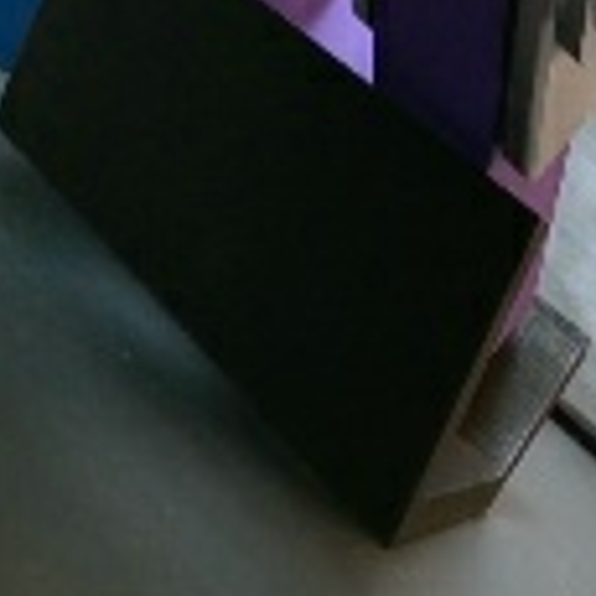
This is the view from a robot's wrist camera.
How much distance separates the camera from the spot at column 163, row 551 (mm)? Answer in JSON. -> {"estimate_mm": 99}
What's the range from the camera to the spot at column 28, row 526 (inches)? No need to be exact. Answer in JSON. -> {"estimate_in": 3}
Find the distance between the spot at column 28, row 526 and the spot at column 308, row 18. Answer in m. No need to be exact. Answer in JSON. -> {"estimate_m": 0.13}
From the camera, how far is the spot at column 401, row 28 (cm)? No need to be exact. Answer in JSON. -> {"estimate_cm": 14}
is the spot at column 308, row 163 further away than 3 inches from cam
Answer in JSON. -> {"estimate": true}
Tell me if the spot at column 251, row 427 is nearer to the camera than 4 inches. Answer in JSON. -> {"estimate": false}
